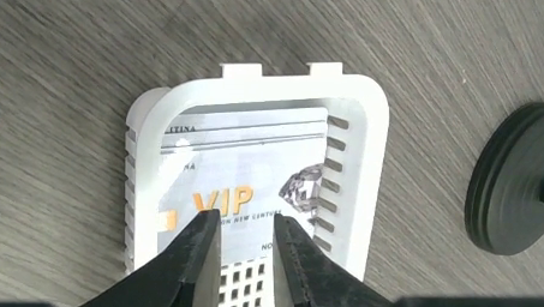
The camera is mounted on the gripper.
<question>Find which of the surface at (352,224) and the surface at (502,259) lies farther from the camera.</question>
<answer>the surface at (502,259)</answer>
<question>what depth is the surface at (458,198) at
No need to be exact. Spell it out.</question>
<answer>thirty-four centimetres</answer>
<question>What's the depth of the surface at (37,293) in this frame? No need to be exact. Spell it out.</question>
<answer>nineteen centimetres</answer>
<question>Checking: how far is the surface at (371,146) from my camera right now? No need to be exact. Spell it out.</question>
<answer>twenty-one centimetres</answer>
<question>I want to know how far the surface at (364,292) is from the camera. No need to be exact. Spell it out.</question>
<answer>nine centimetres</answer>
